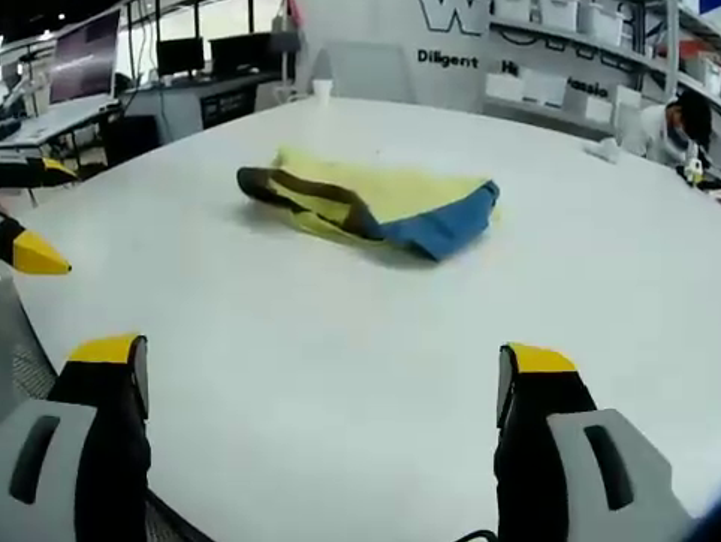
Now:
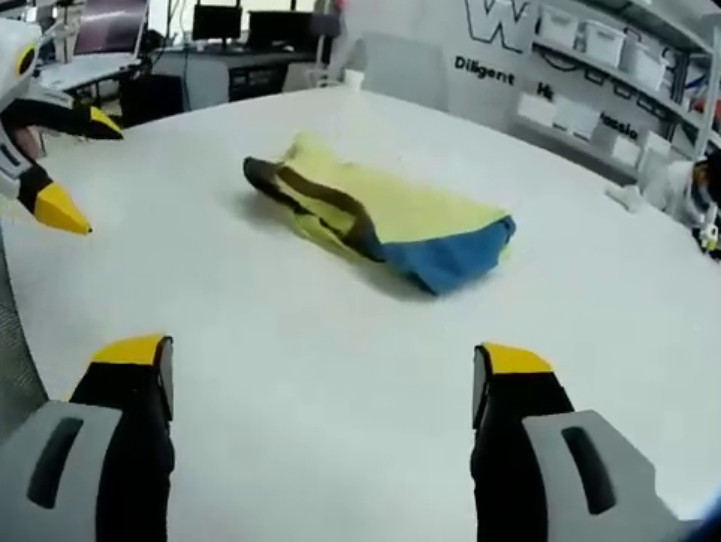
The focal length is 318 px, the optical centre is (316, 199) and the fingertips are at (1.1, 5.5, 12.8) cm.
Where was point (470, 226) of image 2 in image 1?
[457, 196]
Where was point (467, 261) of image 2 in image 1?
[459, 226]
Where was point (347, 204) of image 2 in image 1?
[341, 195]
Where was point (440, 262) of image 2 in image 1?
[435, 231]
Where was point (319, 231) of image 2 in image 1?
[318, 224]
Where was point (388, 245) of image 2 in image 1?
[385, 224]
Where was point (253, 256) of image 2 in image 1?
[260, 256]
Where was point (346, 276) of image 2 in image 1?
[349, 258]
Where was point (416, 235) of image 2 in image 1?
[409, 212]
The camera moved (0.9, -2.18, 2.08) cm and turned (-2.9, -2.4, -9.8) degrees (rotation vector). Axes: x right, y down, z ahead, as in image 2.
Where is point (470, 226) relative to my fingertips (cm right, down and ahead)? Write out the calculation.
Match in image 1: (457, 196)
Lens distortion: small
With the camera's turn undone = (457, 196) rotated by (2.9, 2.4, 9.8) degrees = (473, 205)
Shift in y = 205 - 226 = -21 px
Pixels from centre = 205 - 199 = 6 px
Depth = (focal length * move down - pixels from centre * move ahead) / shift = (318 * (-2.18) - 6 * 2.08) / (-21) = (-693.24 - 12.48) / (-21) = -705.72 / (-21) = 33.6 cm
Right of the camera ≈ 17.8 cm
Down from the camera ≈ 3.2 cm
Offset = (right, down, depth) - fingertips = (17.8, 3.2, 33.6) - (1.1, 5.5, 12.8) = (16.7, -2.3, 20.8) cm
Is that point where the fingertips would close? no
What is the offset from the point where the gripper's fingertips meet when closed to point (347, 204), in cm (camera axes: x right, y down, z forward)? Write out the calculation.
Match in image 1: (341, 195)
Lens distortion: small
With the camera's turn undone = (341, 195) rotated by (2.9, 2.4, 9.8) degrees = (356, 184)
Shift in y = 184 - 204 = -20 px
Pixels from centre = 184 - 199 = -15 px
Depth = (focal length * move down - pixels from centre * move ahead) / shift = (318 * (-2.18) - (-15) * 2.08) / (-20) = (-693.24 - (-31.2)) / (-20) = -662.04 / (-20) = 33.1 cm
Right of the camera = (x - centre x) * depth / focal length = (347 - 316) * 33.1 / 318 = 3.2 cm
Down from the camera = (y - centre y) * depth / focal length = (204 - 199) * 33.1 / 318 = 0.5 cm
Offset = (right, down, depth) - fingertips = (3.2, 0.5, 33.1) - (1.1, 5.5, 12.8) = (2.1, -5.0, 20.3) cm
Is that point where the fingertips would close? no
